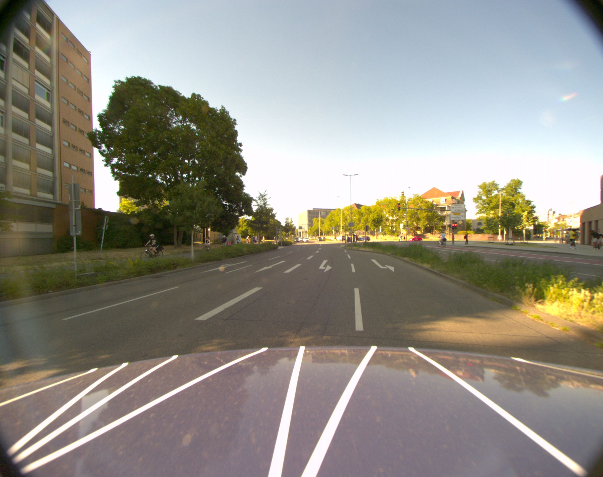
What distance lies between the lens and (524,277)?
16.8 ft

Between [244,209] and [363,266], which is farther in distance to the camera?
[244,209]

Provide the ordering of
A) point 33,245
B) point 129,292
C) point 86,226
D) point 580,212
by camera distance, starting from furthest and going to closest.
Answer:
point 580,212 → point 86,226 → point 33,245 → point 129,292

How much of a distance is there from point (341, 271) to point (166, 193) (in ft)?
68.5

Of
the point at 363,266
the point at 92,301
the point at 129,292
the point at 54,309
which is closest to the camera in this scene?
the point at 54,309

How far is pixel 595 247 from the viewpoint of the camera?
716 inches

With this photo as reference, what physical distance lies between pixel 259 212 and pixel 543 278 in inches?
897

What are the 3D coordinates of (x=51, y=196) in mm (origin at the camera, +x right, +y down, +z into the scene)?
(-39937, -7034, 33722)

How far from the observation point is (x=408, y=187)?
4819cm

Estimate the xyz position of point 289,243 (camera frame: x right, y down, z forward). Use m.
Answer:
(-2.45, 0.57, 40.68)

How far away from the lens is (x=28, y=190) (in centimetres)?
3016

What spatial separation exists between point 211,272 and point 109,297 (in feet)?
15.3

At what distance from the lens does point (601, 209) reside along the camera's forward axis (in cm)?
2216

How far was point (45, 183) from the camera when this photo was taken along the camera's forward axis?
3250cm

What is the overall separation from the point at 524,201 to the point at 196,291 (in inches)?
4006

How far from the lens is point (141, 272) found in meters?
9.73

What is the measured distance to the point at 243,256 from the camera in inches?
744

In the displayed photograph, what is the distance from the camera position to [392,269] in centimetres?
1030

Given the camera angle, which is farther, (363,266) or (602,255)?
(602,255)

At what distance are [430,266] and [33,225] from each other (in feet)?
102

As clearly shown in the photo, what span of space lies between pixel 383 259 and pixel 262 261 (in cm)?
862

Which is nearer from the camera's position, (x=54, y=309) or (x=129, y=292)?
(x=54, y=309)

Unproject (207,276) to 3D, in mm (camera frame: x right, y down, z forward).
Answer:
(-4645, 1717, 10305)
